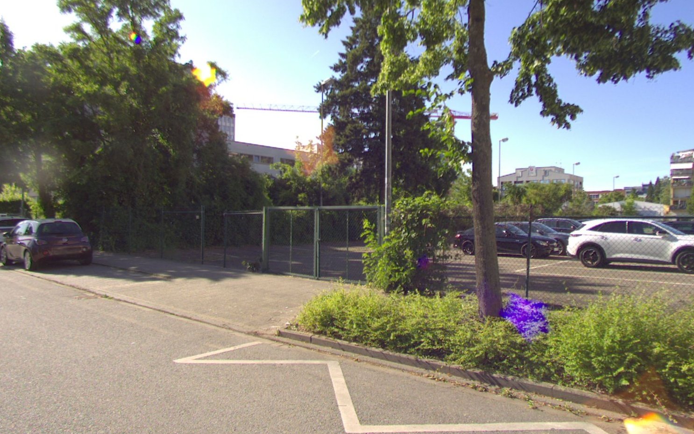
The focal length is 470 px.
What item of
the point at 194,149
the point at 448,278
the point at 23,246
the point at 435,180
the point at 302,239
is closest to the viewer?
the point at 448,278

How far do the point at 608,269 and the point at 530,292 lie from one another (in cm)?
690

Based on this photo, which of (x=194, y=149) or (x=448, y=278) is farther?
(x=194, y=149)

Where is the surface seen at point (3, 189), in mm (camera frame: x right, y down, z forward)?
(-14681, -1126, 20287)

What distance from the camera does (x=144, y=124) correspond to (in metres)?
21.2

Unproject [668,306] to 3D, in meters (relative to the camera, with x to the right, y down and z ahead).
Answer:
(5.61, 1.51, 8.01)

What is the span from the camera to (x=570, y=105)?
5.43 m

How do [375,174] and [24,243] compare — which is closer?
[24,243]

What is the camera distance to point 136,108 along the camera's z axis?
66.4 ft

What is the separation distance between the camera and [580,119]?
5.57 metres

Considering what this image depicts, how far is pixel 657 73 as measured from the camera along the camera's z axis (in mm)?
4055

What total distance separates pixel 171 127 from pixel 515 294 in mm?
18313

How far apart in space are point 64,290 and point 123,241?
32.5ft

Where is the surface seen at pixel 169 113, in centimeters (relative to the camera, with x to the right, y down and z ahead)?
(-775, -439, 2052)

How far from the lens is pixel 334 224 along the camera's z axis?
101ft

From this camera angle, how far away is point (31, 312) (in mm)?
8258

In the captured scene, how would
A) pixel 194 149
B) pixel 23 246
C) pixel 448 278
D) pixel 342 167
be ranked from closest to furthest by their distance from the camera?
pixel 448 278, pixel 23 246, pixel 194 149, pixel 342 167

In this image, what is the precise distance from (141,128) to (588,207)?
19.9 metres

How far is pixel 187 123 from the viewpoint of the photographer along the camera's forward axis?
2020 centimetres

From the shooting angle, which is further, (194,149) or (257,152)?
(257,152)

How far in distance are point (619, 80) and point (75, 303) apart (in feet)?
31.5

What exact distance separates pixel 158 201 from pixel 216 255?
4.28 metres

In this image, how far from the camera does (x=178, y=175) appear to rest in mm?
22815
